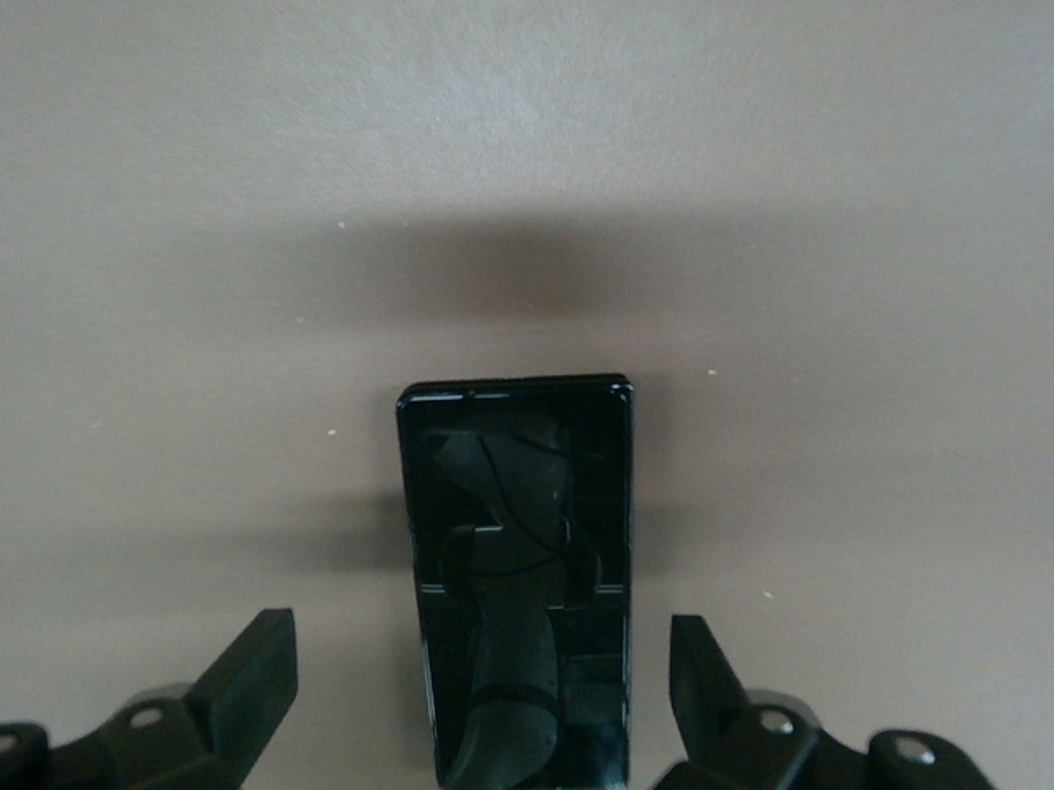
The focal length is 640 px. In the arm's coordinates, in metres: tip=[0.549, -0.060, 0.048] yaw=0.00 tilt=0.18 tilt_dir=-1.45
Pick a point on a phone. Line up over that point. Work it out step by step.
Phone: pixel (519, 578)
Spot straight below the gripper: (492, 548)
Gap right in the picture ≈ 0.009 m
Gap up in the picture ≈ -0.011 m
Picture right, in the arm's axes = (cos(yaw), sin(yaw)) = (cos(0.00), sin(0.00)) = (1.000, 0.000)
Picture up, in the arm's axes = (-sin(yaw), cos(yaw)) = (0.000, 1.000)
Move = gap right × picture right + gap up × picture up = 0.009 × (1.000, 0.000) + (-0.011) × (0.000, 1.000) = (0.009, -0.011) m
Goal = tip + move = (0.549, -0.060) + (0.009, -0.011) = (0.558, -0.071) m
Distance to move = √(0.009² + (-0.011)²) = 0.014 m
Lined up before the move (within 0.02 m)? 0.014 < 0.02, so yes
